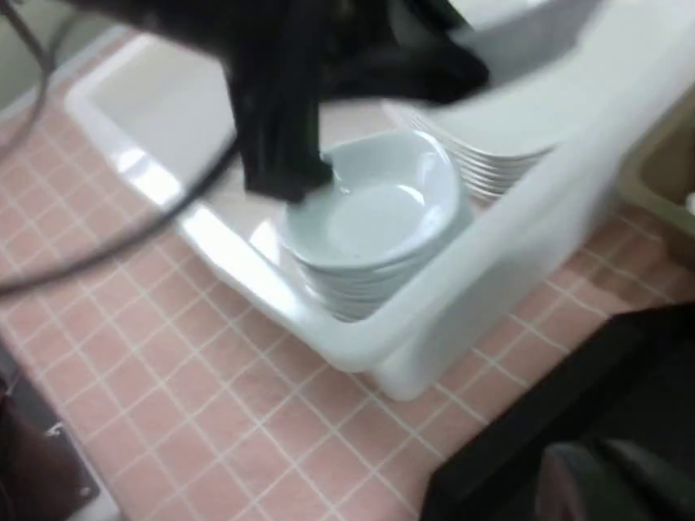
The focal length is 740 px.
1. I'd like to know the width of the small white dish at (376, 217). Give it in mm. Format: JSON
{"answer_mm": 122}
2. How far off is the small white dish at (376, 217) from whoever took this picture, in mm? Format: JSON
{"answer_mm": 493}
